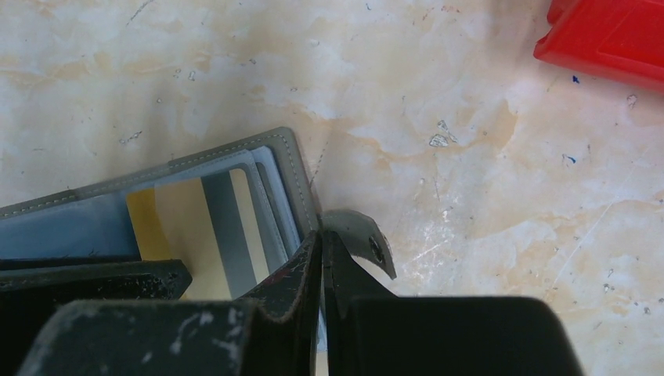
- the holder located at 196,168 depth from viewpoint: 151 millimetres
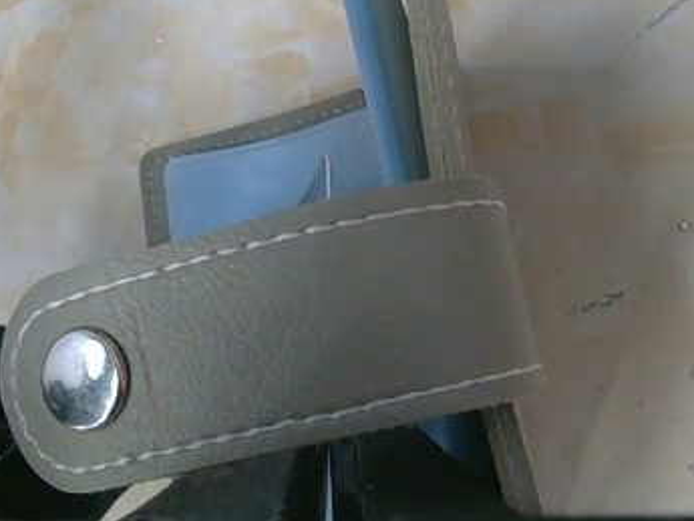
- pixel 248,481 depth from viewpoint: 88 millimetres
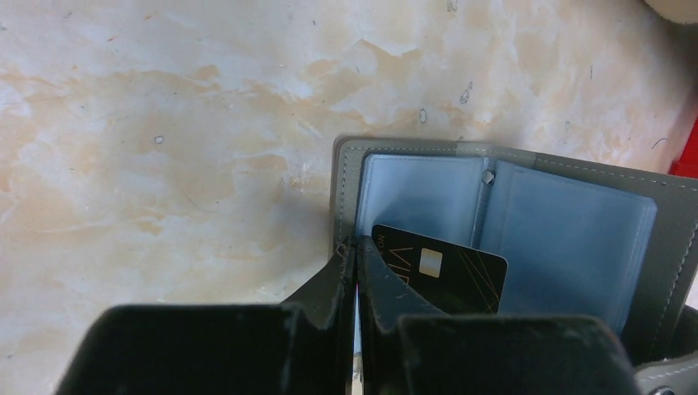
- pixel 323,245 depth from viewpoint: 145 millimetres
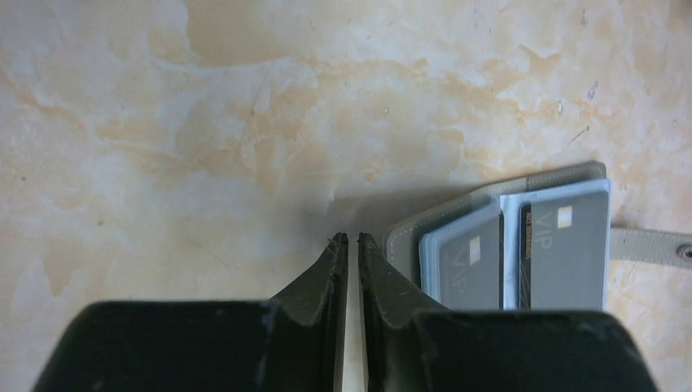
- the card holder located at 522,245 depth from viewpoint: 177 millimetres
